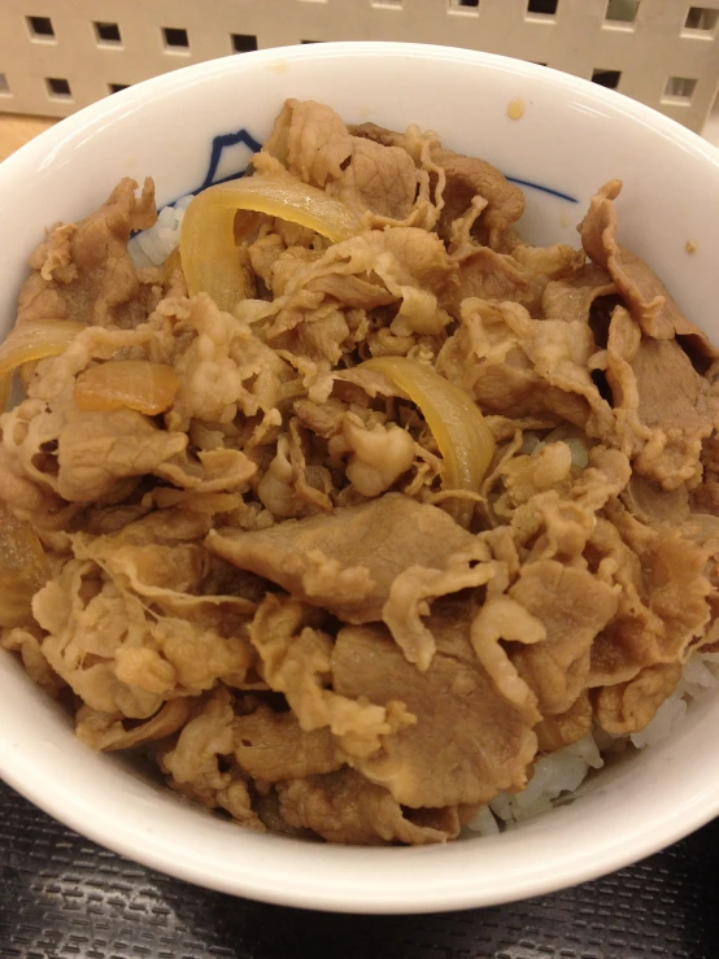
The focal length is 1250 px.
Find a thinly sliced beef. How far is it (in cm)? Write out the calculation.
Location: (349, 553)
Endpoints: (212, 550), (474, 540)
Apparent span = √((474 − 212)² + (550 − 540)²) = 262 px
Real span ≈ 4.7 cm
Depth = focal length × real span ÷ apparent span = 1250 × 4.7 ÷ 262 = 22.4 cm
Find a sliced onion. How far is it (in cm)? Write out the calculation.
Location: (219, 231)
Endpoints: (182, 257), (330, 196)
Apparent span = √((330 − 182)² + (257 − 196)²) = 160 px
Real span ≈ 3.4 cm
Depth = focal length × real span ÷ apparent span = 1250 × 3.4 ÷ 160 = 26.6 cm
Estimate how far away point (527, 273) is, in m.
0.27
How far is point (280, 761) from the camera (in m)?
0.23
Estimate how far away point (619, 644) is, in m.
0.23
